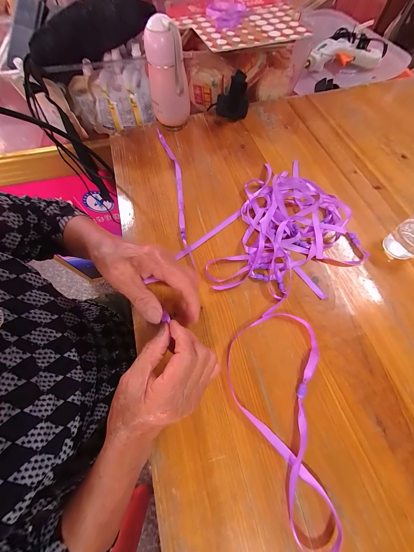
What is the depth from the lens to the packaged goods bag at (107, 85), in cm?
43.6
